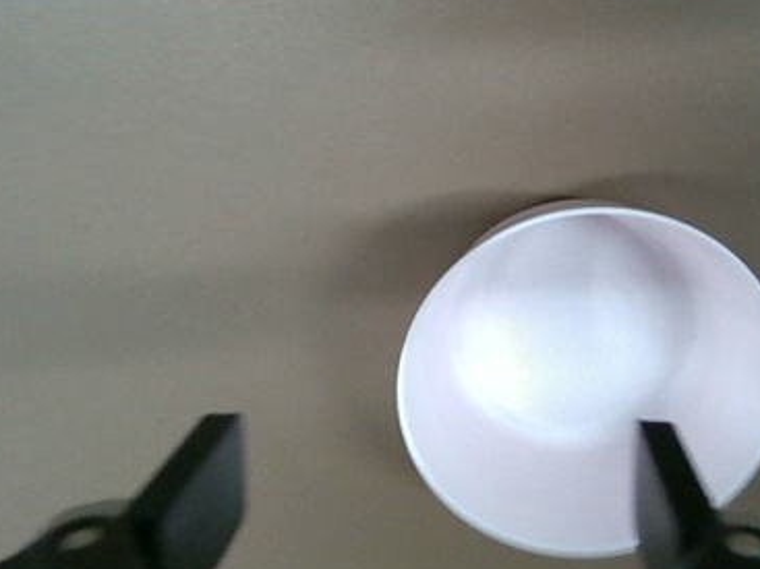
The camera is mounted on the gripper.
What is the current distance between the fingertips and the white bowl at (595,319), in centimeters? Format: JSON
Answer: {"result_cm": 12.5}
